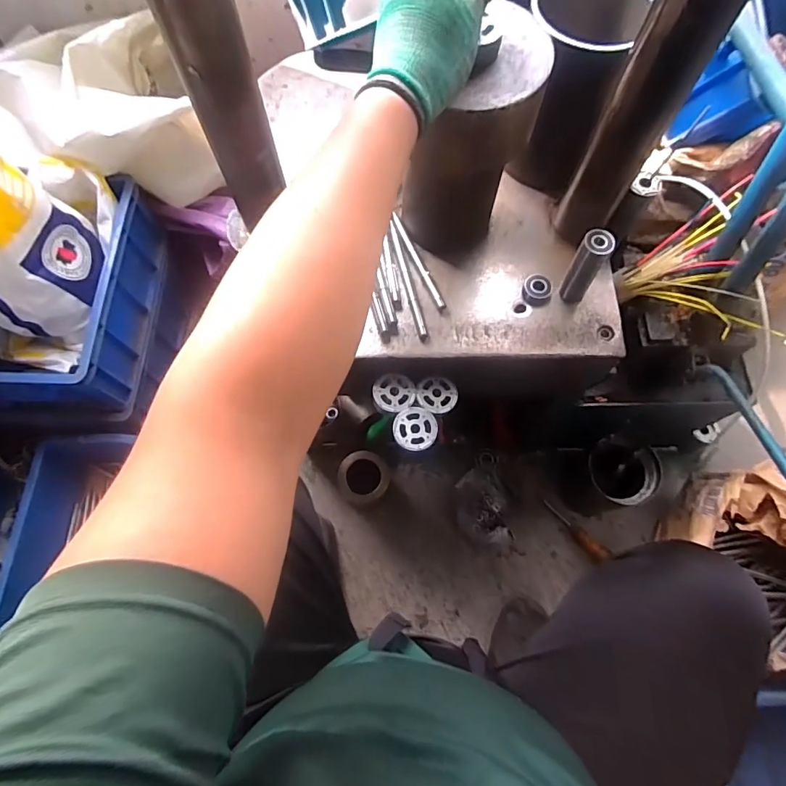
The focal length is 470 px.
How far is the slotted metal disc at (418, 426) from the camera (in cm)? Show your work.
Opposite edges: (392, 429), (438, 429)
Physical size parallel to the image plane ≈ 5.6 cm
Size in the image = 438 − 392 = 46 px
Depth = focal length × physical size ÷ size in the image = 470 × 5.6 ÷ 46 = 57.2 cm
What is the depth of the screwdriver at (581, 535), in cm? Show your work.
Opposite edges: (542, 501), (608, 559)
Physical size parallel to the image plane ≈ 16.3 cm
Size in the image = √((608 − 542)² + (559 − 501)²) = 88 px
Depth = focal length × physical size ÷ size in the image = 470 × 16.3 ÷ 88 = 87.1 cm
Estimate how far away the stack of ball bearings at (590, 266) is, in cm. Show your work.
Opposite edges: (608, 231), (562, 300)
Physical size parallel to the image plane ≈ 9.5 cm
Size in the image = √((608 − 562)² + (300 − 231)²) = 83 px
Depth = focal length × physical size ÷ size in the image = 470 × 9.5 ÷ 83 = 53.8 cm
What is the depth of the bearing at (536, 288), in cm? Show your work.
Opposite edges: (536, 274), (536, 307)
Physical size parallel to the image plane ≈ 4.0 cm
Size in the image = 307 − 274 = 33 px
Depth = focal length × physical size ÷ size in the image = 470 × 4.0 ÷ 33 = 57.0 cm
